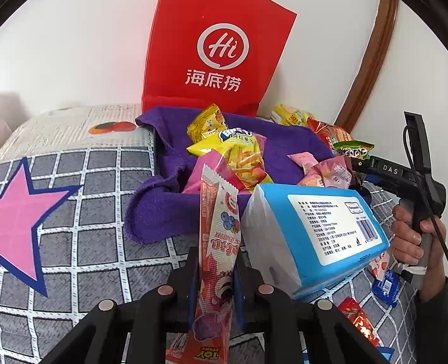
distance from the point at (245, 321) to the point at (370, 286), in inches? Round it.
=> 9 in
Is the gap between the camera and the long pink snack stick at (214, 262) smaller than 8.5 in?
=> yes
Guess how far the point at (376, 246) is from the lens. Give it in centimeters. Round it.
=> 14 cm
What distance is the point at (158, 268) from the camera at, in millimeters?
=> 130 mm
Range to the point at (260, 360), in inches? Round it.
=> 4 in
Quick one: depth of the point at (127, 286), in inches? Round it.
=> 4 in
